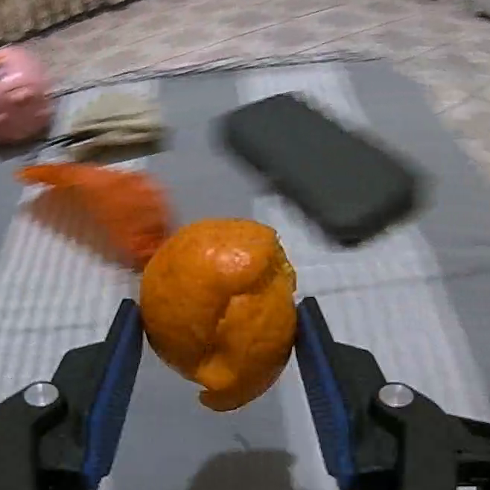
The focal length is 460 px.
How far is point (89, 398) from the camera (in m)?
0.08
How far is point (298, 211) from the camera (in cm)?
28.4
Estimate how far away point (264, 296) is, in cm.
10.6
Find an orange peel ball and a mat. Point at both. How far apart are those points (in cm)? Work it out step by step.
Orange peel ball: pixel (219, 311), depth: about 10.4 cm
Mat: pixel (36, 296), depth: about 25.4 cm
Gap in the image plane: about 11.4 cm
Depth gap = 25.4 - 10.4 = 15.0 cm
Distance = sqrt(gap in the image plane^2 + depth gap^2) = sqrt(11.4^2 + 15.0^2) = 18.8 cm
